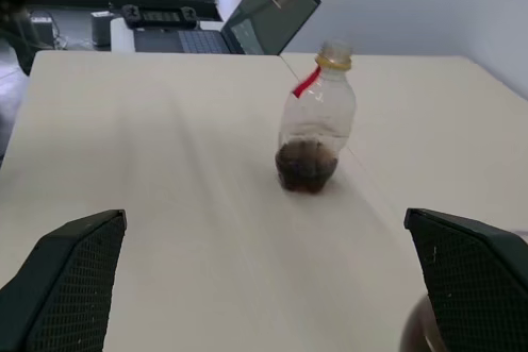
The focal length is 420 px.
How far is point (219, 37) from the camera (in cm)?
107.2
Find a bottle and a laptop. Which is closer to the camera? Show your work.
Bottle: pixel (315, 130), depth ≈ 39.4 cm
Laptop: pixel (252, 19), depth ≈ 101.1 cm
Comparison: 39.4 < 101.1
Closer: bottle
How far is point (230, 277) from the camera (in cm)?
34.9
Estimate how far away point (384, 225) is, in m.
0.418
